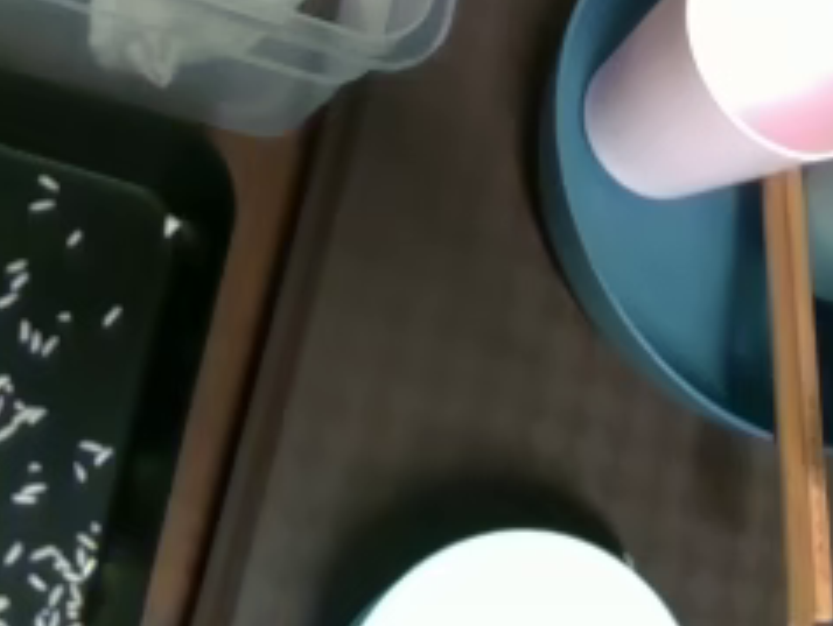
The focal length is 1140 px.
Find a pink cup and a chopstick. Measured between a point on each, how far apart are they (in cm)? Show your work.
Pink cup: at (740, 82), depth ≈ 35.6 cm
Chopstick: at (810, 606), depth ≈ 32.8 cm
Difference across the image ≈ 15.7 cm
Depth difference = 35.6 - 32.8 = 2.8 cm
Distance = sqrt(difference across the image^2 + depth difference^2) = sqrt(15.7^2 + 2.8^2) = 15.9 cm
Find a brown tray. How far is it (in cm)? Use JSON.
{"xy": [453, 417], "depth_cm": 37.7}
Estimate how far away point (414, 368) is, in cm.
37.6
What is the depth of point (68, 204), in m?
0.346
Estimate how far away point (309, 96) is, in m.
0.335
